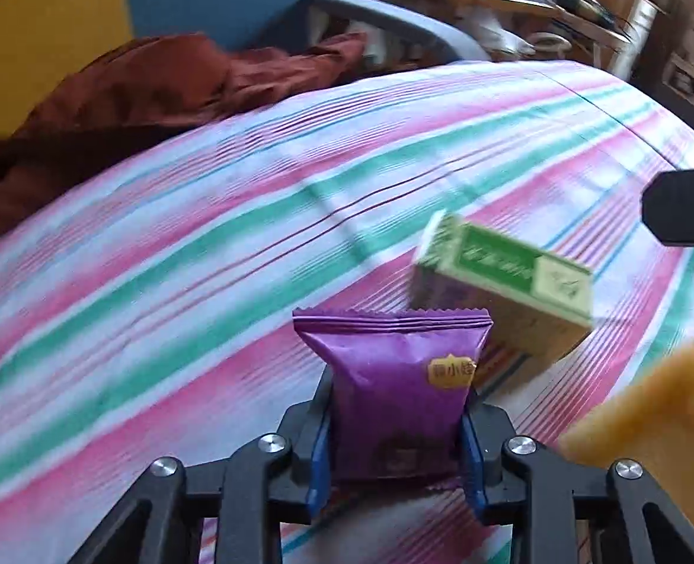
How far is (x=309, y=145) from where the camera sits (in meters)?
0.212

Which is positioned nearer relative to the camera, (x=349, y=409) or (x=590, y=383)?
(x=349, y=409)

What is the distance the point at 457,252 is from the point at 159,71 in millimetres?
321

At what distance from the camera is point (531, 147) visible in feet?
0.736

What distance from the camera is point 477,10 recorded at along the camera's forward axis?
0.688m

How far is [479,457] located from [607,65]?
205.5 centimetres

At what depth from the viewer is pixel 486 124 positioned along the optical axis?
23.8cm

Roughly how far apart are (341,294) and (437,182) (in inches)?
3.58

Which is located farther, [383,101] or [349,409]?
[383,101]

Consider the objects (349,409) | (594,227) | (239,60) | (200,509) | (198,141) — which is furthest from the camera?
(239,60)

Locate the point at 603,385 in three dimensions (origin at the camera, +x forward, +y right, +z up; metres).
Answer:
(0.123, 0.108, -0.045)

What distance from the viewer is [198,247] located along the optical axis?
0.165 m

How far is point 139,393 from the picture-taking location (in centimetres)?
12.2

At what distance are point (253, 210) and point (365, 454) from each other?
0.430 feet

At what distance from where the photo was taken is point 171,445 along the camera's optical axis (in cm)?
11.2

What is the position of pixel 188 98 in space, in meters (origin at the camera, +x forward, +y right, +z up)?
(0.289, -0.154, 0.169)

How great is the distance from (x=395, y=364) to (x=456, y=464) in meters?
0.040

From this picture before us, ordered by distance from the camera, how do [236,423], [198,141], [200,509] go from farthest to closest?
[198,141], [236,423], [200,509]

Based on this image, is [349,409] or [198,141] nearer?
[349,409]

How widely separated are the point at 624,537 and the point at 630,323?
0.135 meters

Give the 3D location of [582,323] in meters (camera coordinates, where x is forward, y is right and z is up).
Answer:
(0.111, 0.084, -0.015)

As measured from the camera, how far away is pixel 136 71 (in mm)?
260

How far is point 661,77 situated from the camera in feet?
4.453
